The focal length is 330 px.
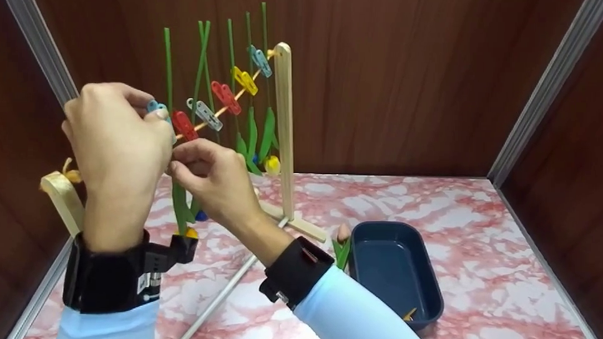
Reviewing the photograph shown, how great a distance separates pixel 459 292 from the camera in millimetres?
711

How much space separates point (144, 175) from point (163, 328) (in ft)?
1.61

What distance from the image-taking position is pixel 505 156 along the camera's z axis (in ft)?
3.18

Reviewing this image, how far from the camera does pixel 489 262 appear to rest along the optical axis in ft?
2.54

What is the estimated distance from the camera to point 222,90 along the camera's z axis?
0.46 metres

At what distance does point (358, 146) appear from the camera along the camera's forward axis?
973 millimetres

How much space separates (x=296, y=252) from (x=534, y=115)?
0.85 meters

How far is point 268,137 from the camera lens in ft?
2.03

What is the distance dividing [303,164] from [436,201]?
40.4 cm

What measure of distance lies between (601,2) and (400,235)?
649mm

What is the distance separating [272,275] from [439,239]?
599 millimetres

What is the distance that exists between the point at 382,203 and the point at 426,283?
26.7cm

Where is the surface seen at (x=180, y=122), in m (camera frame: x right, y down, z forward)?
(-0.147, -0.057, 0.405)

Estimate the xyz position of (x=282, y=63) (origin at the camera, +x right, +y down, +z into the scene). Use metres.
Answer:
(-0.030, -0.172, 0.543)

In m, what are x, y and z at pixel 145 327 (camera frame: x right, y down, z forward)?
(-0.141, 0.143, 0.296)

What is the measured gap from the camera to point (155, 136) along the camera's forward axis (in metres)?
0.29

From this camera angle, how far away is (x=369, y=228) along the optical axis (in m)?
0.78

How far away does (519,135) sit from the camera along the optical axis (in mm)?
918
